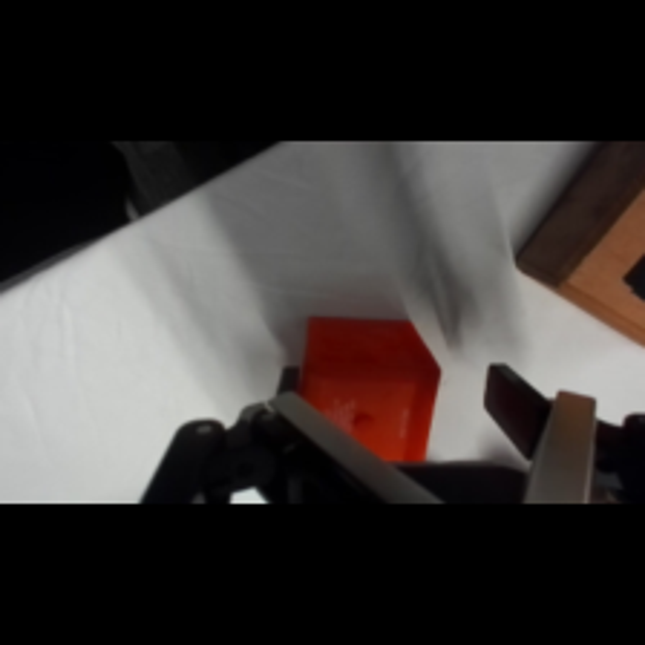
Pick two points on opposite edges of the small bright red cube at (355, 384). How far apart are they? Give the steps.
Real span ≈ 5.6 cm
Endpoints: (299, 376), (436, 396)
Span in the image = sqrt((436 - 299)^2 + (396 - 376)^2) = 138 px
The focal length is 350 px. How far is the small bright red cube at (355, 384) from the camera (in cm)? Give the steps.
Distance from the camera = focal length * real span / span in the image = 350 * 5.6 / 138 = 14.2 cm
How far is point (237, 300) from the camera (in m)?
0.181
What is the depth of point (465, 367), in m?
0.191
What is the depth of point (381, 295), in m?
0.178
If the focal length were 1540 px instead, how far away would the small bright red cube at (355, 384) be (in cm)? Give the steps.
Distance from the camera = focal length * real span / span in the image = 1540 * 5.6 / 138 = 62.5 cm
